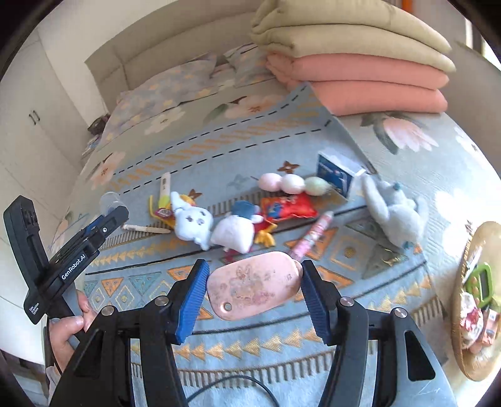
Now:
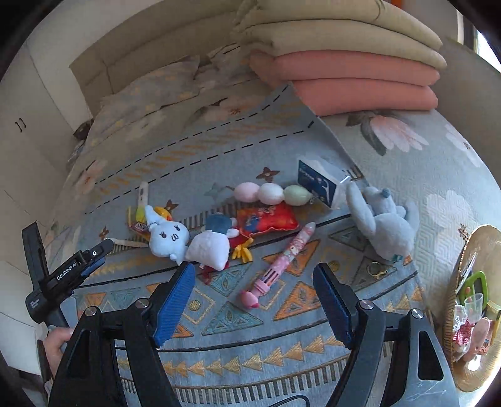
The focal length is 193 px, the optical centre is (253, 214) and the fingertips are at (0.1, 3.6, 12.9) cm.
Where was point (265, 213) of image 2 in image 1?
[287, 201]
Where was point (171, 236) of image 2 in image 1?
[197, 220]
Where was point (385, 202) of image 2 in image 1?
[397, 194]
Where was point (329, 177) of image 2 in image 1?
[346, 170]
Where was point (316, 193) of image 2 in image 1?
[334, 185]
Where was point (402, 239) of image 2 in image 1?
[412, 227]
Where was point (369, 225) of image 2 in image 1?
[383, 213]
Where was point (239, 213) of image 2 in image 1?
[262, 201]
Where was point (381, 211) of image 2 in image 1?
[393, 203]
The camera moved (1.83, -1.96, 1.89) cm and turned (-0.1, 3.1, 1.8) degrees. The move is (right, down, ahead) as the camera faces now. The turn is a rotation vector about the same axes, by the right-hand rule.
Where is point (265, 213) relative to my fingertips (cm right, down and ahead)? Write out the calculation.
In image 1: (287, 201)
Lens distortion: small
Without the rotation = (287, 201) rotated by (0.1, -3.1, -1.8) degrees = (276, 200)
Disparity in y = 200 - 213 = -13 px
Pixels from centre = 200 - 214 = -14 px
Depth = (focal length · move down - pixels from centre · move ahead) / disparity = (193 · (-1.96) - (-14) · 1.89) / (-13) = (-378.28 - (-26.46)) / (-13) = -351.82 / (-13) = 27.1 cm
Right of the camera = (x - centre x) · depth / focal length = (265 - 253) · 27.1 / 193 = 1.7 cm
Down from the camera = (y - centre y) · depth / focal length = (213 - 214) · 27.1 / 193 = -0.1 cm
From the fingertips = (right, down, depth) - fingertips = (1.7, -0.1, 27.1) - (0.1, 3.6, 12.9) = (1.6, -3.7, 14.2) cm
Between the fingers? no
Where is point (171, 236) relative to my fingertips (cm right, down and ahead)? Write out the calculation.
In image 1: (197, 220)
Lens distortion: too large to triangulate
Depth by eye ≈ 25.5 cm
Right of the camera ≈ -11.7 cm
Down from the camera ≈ 3.1 cm
From the fingertips = (right, down, depth) - fingertips = (-11.7, 3.1, 25.5) - (0.1, 3.6, 12.9) = (-11.8, -0.5, 12.6) cm
Between the fingers? no
